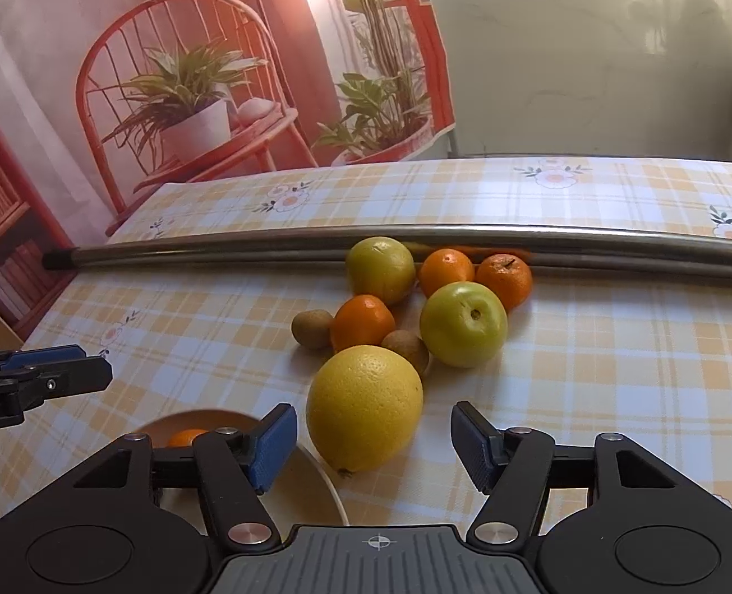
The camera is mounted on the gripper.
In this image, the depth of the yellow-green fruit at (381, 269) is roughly 262 millimetres.
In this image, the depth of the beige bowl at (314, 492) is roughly 183 millimetres.
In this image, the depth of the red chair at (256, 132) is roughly 796 millimetres.
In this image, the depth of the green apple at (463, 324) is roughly 208 millimetres.
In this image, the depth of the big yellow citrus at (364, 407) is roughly 180 millimetres.
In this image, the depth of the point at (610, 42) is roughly 926 millimetres.
